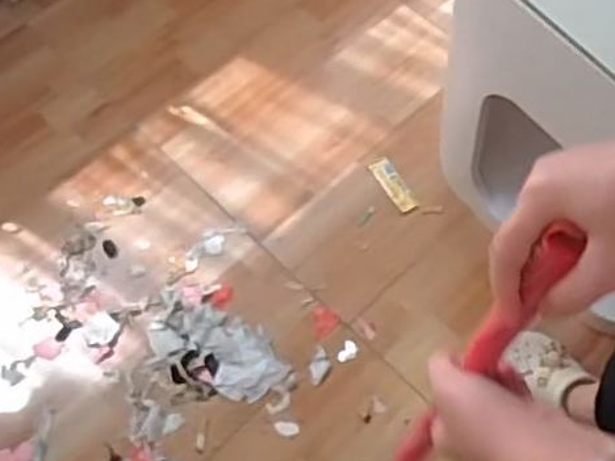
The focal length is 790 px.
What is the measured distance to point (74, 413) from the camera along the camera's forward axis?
1.324m

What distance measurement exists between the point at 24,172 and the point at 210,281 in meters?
0.430

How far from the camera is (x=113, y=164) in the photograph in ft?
5.061

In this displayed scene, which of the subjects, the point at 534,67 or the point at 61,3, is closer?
the point at 534,67

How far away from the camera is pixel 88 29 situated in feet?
5.489

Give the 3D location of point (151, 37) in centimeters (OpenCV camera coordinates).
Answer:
(-31.8, -40.3, 167.2)

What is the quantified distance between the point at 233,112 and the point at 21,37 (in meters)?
0.474

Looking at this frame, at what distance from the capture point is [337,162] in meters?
1.493

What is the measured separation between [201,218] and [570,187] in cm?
112.2

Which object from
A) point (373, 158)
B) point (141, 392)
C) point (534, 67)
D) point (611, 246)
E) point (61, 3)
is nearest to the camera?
point (611, 246)

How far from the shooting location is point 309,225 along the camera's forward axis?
1433mm

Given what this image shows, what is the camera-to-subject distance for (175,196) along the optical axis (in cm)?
149.0

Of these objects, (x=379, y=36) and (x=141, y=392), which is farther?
(x=379, y=36)

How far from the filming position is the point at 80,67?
163.9 centimetres

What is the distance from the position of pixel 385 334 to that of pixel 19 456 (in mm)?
592

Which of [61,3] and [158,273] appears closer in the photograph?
[158,273]

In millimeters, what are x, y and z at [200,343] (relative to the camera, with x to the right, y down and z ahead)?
(-170, 182, 1339)

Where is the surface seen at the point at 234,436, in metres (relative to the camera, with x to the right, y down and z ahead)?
(-0.108, 0.317, 1.271)

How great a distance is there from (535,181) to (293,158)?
1.132 metres

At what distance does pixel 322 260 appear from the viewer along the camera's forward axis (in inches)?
55.01

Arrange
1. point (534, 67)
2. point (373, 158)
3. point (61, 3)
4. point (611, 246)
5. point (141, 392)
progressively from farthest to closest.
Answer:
point (61, 3), point (373, 158), point (141, 392), point (534, 67), point (611, 246)

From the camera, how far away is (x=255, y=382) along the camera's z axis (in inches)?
51.37

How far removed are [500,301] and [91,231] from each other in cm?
114.5
